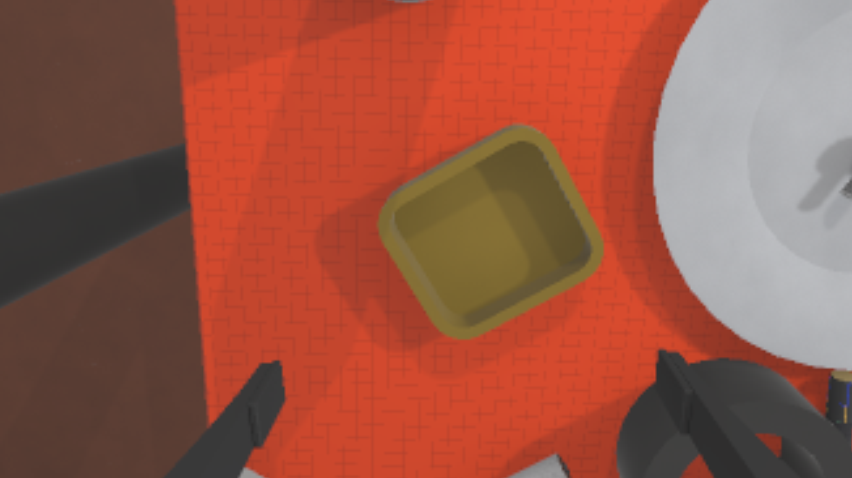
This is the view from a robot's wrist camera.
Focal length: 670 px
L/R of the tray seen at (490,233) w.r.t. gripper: Right.
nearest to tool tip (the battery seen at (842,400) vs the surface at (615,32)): The surface at (615,32).
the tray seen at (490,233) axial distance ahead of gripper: 0.161 m.
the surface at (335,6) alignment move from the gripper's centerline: Left: 0.060 m; up: 0.102 m.
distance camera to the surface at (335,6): 0.307 m.
